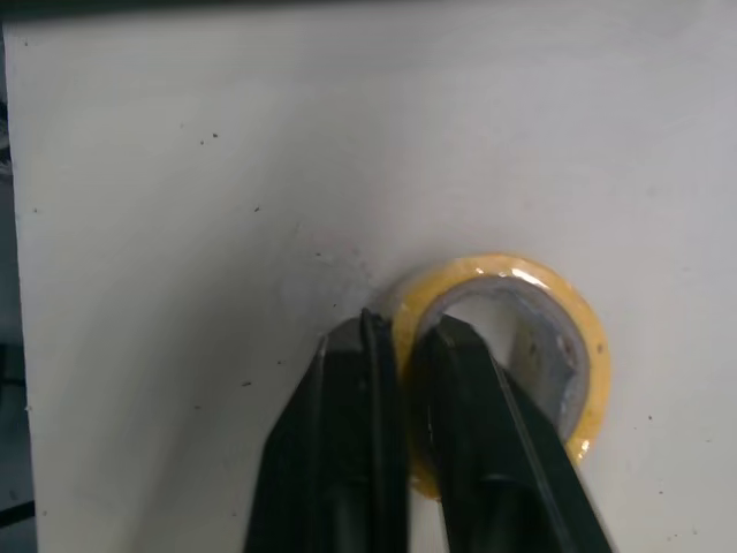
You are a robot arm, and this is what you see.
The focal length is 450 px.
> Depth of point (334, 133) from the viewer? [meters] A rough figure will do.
0.11m
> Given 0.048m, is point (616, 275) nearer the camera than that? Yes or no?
no
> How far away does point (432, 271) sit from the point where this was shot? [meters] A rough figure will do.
0.10m
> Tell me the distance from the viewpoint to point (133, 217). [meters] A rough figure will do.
0.10m
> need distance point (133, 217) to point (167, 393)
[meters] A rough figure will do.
0.04m
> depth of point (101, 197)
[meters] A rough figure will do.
0.10m
